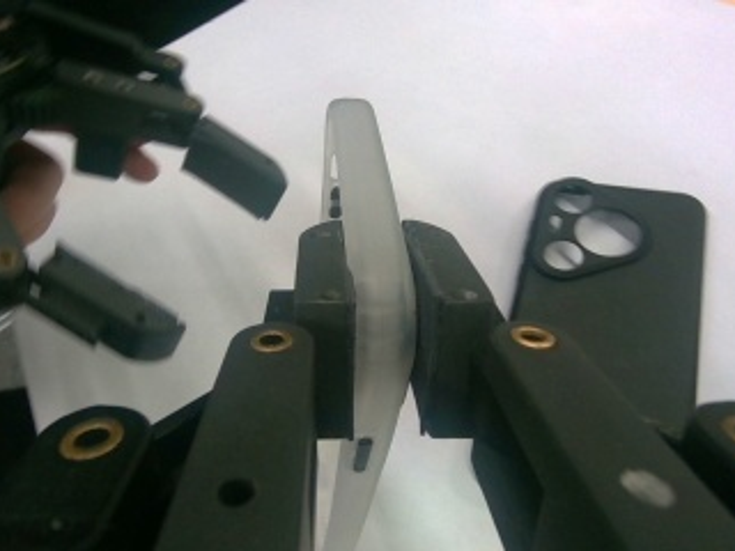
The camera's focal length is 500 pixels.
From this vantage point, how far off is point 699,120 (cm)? Somewhere near 29 centimetres.
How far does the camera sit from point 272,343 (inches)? About 3 inches.
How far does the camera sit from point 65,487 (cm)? That's 5 centimetres.
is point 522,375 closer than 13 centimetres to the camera yep
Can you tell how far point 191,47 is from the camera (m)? Roughly 0.45 metres.
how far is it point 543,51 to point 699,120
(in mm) The distance is about 110 millimetres.
